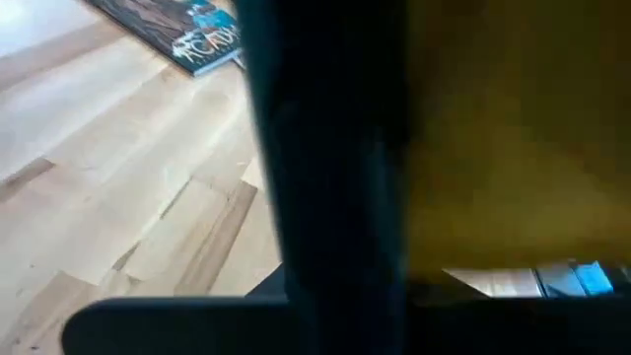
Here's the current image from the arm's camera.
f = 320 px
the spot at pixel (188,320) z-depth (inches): 1.4
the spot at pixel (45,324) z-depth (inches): 6.7
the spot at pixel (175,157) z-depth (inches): 11.2
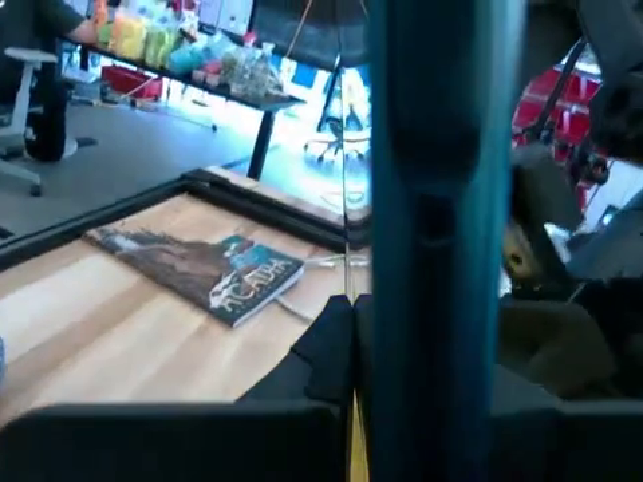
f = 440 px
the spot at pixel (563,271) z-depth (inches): 6.7
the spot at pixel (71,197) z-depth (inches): 94.2
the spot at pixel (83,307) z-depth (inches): 15.8
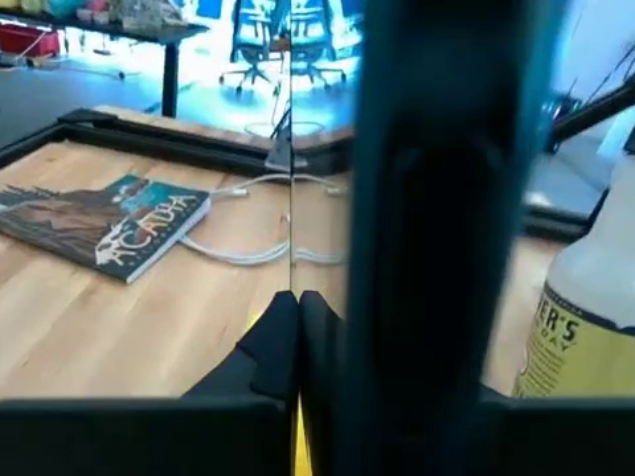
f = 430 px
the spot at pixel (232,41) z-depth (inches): 145.6
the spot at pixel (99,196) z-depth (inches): 17.0
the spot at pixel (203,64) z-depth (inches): 147.3
